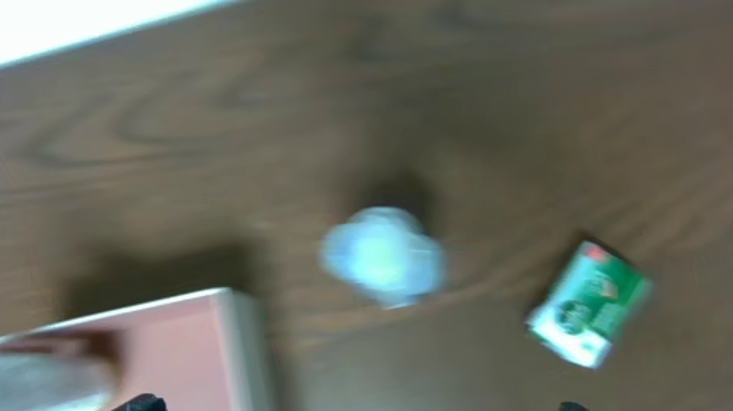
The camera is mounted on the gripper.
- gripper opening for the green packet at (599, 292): 5.9 cm
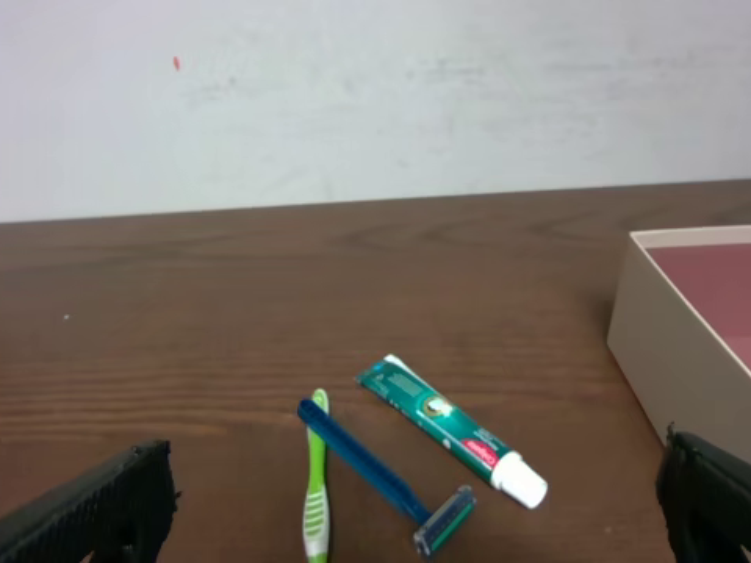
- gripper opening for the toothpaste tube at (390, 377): 2.1 cm
